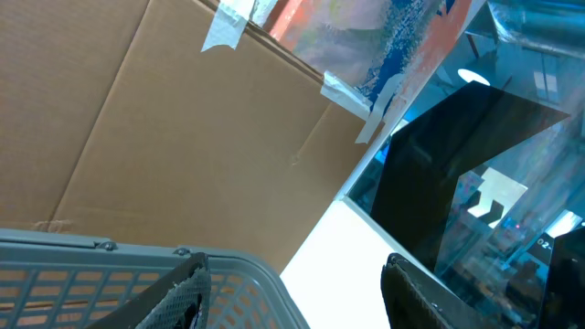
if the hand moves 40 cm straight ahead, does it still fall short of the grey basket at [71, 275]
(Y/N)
N.

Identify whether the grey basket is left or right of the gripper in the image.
Left.

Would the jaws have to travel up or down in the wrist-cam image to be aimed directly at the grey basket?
Down.

